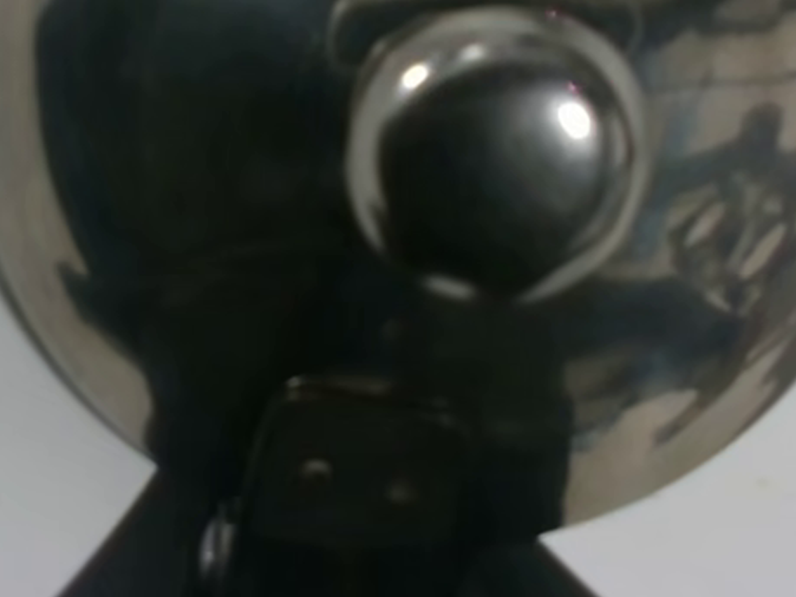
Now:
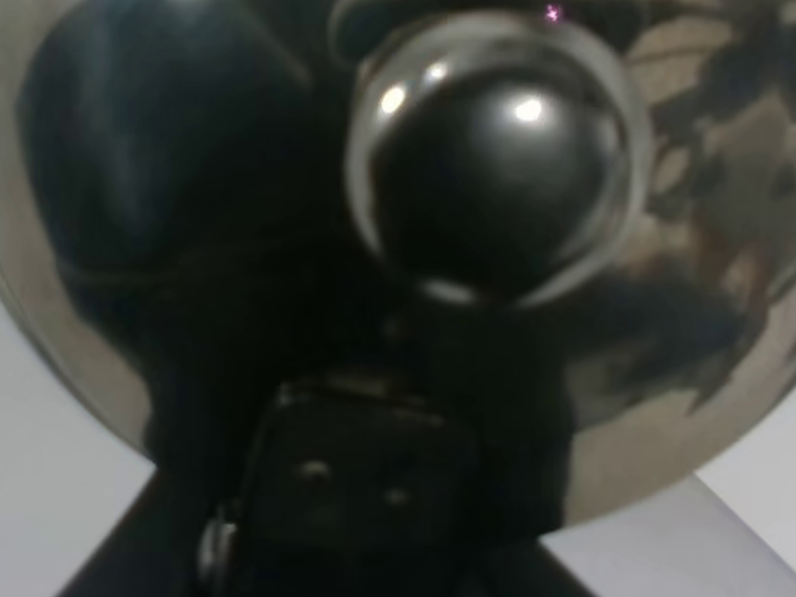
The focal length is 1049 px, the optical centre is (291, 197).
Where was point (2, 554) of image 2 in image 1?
out of view
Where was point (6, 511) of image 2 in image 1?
out of view
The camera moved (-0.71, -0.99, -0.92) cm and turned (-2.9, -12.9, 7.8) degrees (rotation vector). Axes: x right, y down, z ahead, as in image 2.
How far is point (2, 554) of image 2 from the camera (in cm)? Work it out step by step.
Same point in image 1: out of view, so can't triangulate
Estimated depth ≈ 32.5 cm
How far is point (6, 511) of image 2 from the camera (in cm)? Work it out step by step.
Same point in image 1: out of view, so can't triangulate
Estimated depth ≈ 32.7 cm
